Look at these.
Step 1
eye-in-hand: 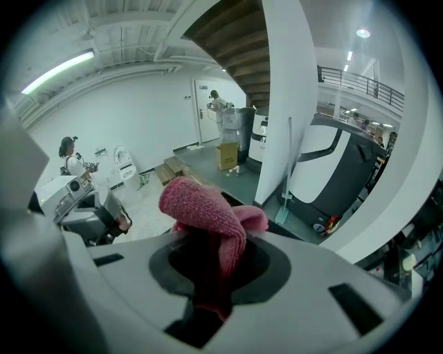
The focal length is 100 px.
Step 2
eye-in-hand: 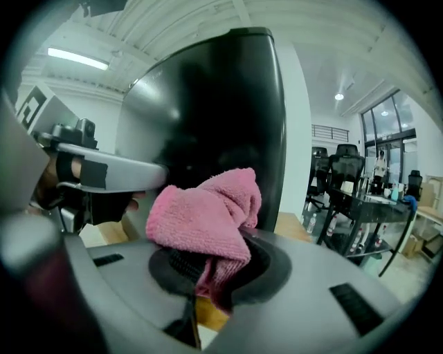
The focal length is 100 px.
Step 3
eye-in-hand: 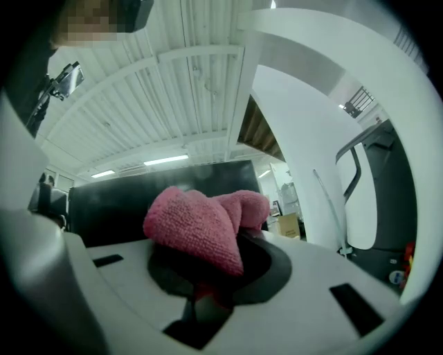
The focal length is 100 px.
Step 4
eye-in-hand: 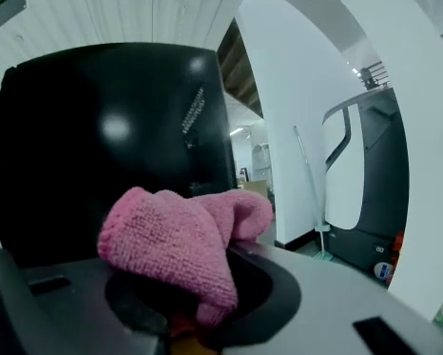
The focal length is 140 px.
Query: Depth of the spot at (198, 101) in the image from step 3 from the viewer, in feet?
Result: 5.4
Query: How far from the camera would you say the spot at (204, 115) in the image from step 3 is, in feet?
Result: 6.5
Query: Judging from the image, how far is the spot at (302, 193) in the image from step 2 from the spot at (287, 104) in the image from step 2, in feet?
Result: 2.7
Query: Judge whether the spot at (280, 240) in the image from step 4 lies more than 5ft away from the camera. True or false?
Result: false
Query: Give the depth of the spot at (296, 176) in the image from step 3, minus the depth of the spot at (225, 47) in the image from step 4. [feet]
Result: -2.7
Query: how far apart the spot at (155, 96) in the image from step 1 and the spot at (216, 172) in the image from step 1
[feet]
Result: 8.2
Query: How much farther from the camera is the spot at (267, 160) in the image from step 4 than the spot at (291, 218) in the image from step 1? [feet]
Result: 4.3
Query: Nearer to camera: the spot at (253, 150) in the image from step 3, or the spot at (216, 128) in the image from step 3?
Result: spot at (216, 128) in the image from step 3
